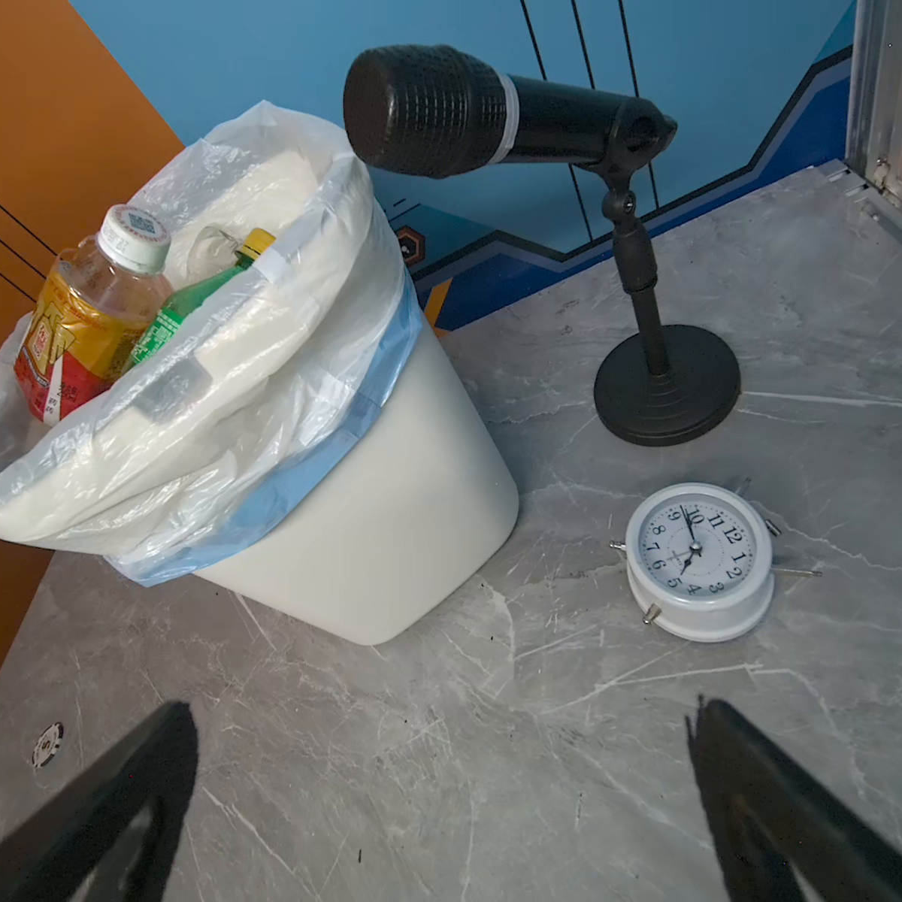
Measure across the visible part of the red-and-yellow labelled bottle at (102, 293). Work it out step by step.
Actual span ≈ 13.2 cm
Endpoints: (31, 411), (150, 215)
Span in the image = sqrt((150 - 31)^2 + (411 - 215)^2) = 229 px
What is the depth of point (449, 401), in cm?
31.3
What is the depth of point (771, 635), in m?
0.307
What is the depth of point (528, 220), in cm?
55.0
